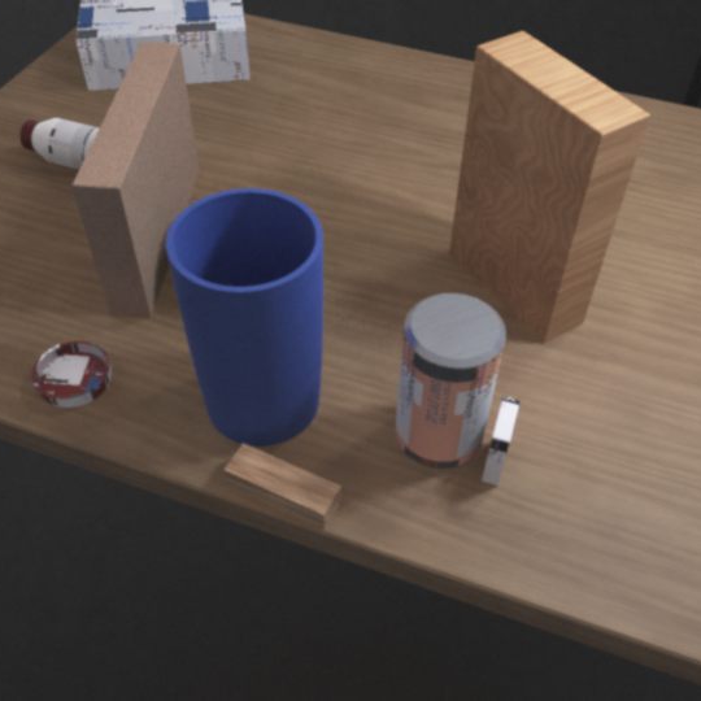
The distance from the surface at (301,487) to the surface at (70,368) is 223 millimeters.
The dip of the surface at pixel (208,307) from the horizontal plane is 90°.
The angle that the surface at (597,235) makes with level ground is 90°.
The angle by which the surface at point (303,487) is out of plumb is 90°.
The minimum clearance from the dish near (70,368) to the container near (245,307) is 76 millimeters.
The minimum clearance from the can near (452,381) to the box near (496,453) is 7 millimeters.
